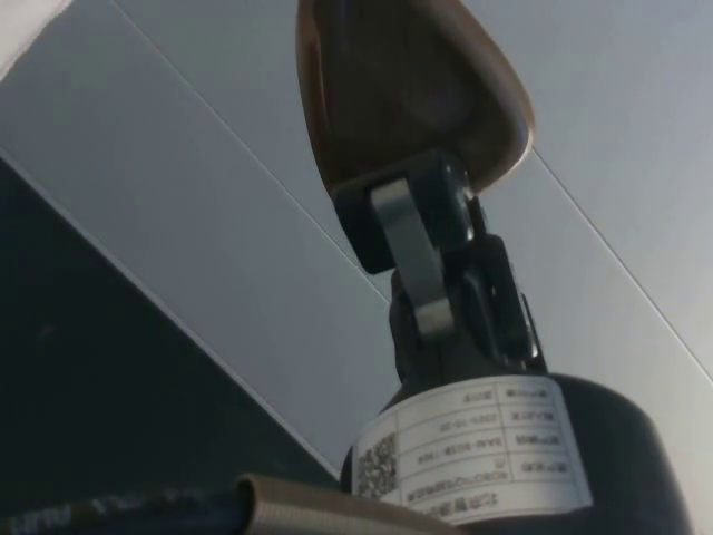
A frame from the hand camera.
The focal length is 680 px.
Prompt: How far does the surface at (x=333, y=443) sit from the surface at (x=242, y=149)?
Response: 38.3 cm

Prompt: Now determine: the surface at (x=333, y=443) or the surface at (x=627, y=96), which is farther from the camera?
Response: the surface at (x=333, y=443)

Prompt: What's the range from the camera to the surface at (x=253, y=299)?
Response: 72.7 cm

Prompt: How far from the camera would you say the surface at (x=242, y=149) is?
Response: 63.7 cm

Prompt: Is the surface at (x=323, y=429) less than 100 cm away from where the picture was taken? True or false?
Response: true

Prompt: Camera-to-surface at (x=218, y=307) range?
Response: 73.3 cm

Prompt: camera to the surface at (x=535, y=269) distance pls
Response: 66.4 cm

